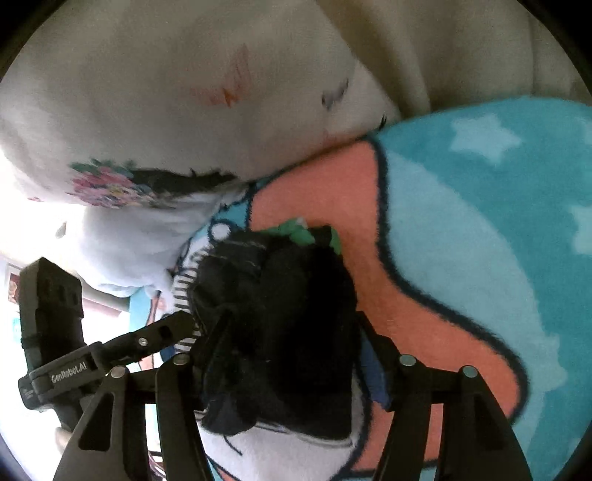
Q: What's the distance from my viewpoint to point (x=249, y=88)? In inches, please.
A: Maybe 3.3 inches.
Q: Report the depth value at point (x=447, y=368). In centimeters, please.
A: Looks like 9.6 centimeters.
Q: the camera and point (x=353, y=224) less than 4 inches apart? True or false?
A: false
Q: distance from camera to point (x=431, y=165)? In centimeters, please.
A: About 13.0 centimeters from the camera.
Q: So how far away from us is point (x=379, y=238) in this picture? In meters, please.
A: It's about 0.143 meters away.
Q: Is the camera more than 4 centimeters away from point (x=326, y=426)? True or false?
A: true
